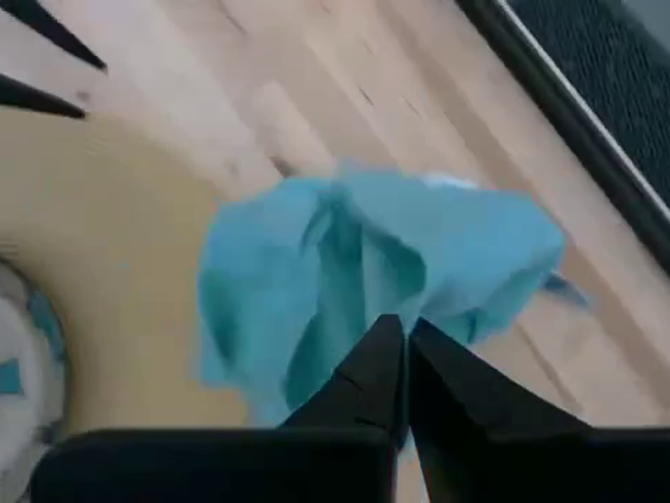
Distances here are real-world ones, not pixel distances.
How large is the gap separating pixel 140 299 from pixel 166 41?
21.6 cm

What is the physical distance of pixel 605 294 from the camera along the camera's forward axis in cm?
38.1

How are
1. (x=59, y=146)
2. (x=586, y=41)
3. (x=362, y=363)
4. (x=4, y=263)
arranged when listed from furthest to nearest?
(x=586, y=41) → (x=59, y=146) → (x=4, y=263) → (x=362, y=363)

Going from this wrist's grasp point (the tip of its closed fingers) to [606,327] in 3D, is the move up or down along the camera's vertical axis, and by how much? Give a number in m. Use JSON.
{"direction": "down", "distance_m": 0.046}

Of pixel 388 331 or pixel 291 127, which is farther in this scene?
pixel 291 127

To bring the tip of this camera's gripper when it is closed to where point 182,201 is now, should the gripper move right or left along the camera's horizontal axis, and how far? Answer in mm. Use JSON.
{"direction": "left", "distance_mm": 136}

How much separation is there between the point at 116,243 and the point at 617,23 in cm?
76.5

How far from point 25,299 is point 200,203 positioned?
137mm

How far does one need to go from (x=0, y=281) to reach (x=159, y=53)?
0.700 ft

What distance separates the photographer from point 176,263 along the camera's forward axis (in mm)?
353

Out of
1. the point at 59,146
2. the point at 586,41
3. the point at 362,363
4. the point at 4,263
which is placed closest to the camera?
the point at 362,363

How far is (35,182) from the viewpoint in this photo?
1.166 ft

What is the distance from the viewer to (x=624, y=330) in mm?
378

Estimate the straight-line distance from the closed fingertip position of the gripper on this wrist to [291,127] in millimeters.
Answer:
303

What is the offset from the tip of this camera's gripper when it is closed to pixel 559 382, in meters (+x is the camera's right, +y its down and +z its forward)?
(0.171, 0.089, 0.256)

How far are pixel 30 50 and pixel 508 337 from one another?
0.45 meters

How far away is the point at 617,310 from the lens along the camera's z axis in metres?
0.38

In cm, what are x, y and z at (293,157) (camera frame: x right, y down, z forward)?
(-3.4, -7.8, 37.6)

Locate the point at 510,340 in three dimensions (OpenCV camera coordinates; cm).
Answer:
(14.5, 7.3, 36.7)

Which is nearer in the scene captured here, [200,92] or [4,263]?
[4,263]

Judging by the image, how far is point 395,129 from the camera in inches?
15.29

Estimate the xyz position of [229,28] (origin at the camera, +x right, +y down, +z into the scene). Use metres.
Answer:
(-0.090, -0.191, 0.391)

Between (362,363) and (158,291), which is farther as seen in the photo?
(158,291)

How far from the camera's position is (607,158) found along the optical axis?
0.39 m

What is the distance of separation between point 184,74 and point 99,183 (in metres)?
0.11

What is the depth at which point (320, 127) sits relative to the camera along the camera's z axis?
383 millimetres

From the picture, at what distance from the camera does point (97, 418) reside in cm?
33.0
